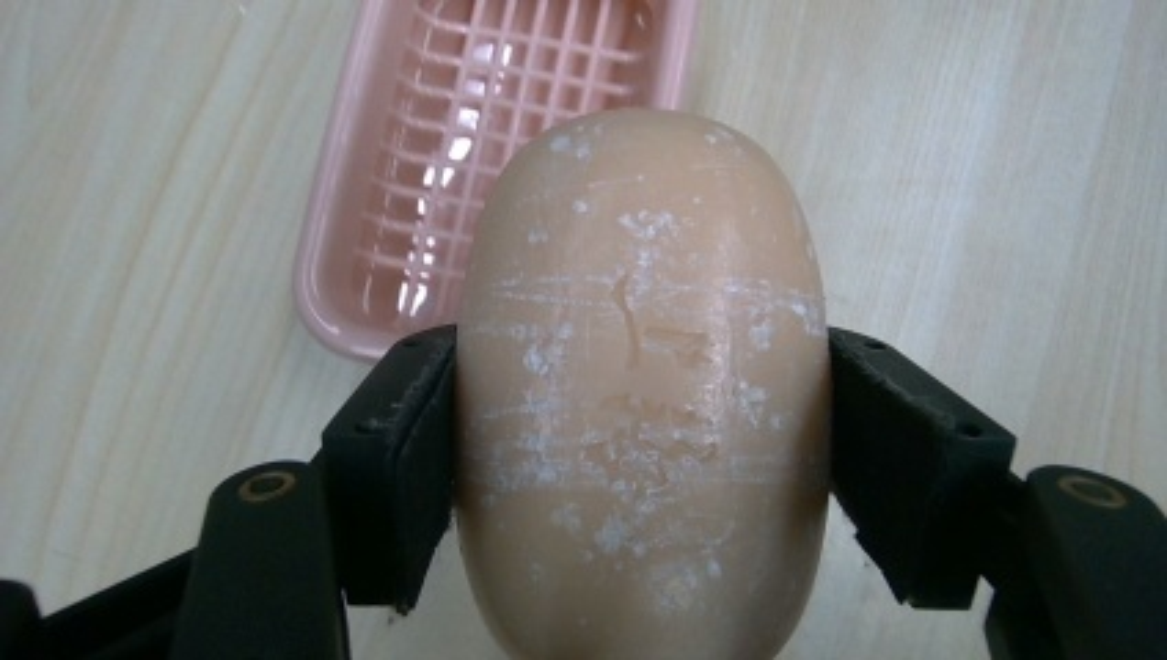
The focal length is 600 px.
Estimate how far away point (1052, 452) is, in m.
0.166
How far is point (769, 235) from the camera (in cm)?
8.2
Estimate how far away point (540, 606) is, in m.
0.074
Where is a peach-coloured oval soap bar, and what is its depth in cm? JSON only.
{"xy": [642, 383], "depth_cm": 7.3}
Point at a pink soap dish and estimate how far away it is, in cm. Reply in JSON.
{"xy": [455, 152], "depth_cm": 17.0}
